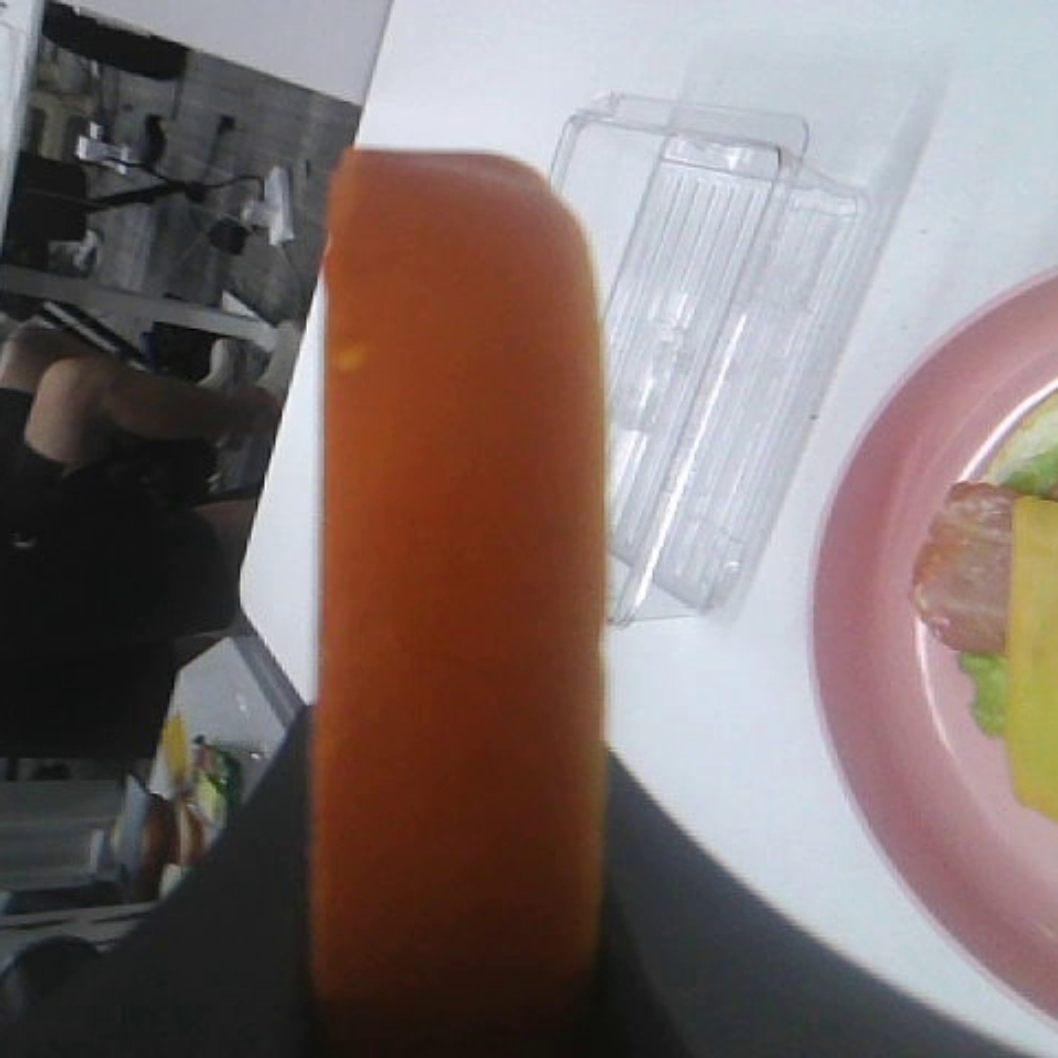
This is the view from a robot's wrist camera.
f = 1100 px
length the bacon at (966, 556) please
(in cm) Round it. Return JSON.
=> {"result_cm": 5}
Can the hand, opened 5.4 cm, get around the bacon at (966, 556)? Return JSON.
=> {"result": true}
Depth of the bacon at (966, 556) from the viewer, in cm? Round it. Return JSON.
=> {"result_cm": 32}
